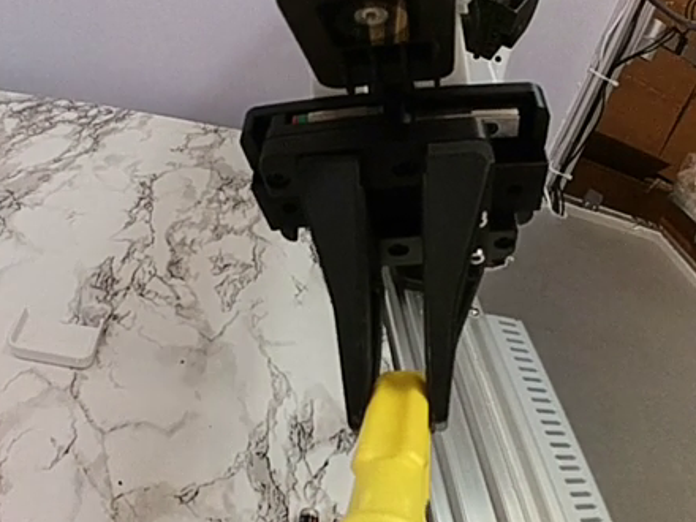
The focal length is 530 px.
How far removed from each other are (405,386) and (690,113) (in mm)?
2377

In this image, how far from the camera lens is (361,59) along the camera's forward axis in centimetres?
12.6

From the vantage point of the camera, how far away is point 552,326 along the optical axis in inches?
18.08

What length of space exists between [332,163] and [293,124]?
0.081ft

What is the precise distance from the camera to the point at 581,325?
47.7cm

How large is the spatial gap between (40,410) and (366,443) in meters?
0.228

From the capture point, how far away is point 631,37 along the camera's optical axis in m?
0.604

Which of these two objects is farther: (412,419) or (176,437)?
(176,437)

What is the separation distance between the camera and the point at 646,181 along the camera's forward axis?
1.929 m

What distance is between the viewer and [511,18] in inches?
9.39

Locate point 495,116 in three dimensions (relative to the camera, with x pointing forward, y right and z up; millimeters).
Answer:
(160, 46, 46)

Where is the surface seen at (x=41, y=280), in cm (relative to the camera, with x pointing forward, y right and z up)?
(33.4, -21.5, -1.2)

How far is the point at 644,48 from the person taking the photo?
59.7 centimetres

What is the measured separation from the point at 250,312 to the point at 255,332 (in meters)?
0.021

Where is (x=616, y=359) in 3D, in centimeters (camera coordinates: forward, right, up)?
(44.4, 24.6, -9.0)

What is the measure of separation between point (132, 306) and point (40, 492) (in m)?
0.150

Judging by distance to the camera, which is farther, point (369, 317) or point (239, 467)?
point (239, 467)

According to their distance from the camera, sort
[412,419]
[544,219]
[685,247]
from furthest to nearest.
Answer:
[685,247]
[544,219]
[412,419]

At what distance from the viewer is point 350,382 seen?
0.467ft

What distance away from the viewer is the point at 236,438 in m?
0.281

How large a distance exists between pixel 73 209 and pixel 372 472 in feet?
1.310

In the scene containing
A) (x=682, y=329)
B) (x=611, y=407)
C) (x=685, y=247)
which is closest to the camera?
(x=611, y=407)
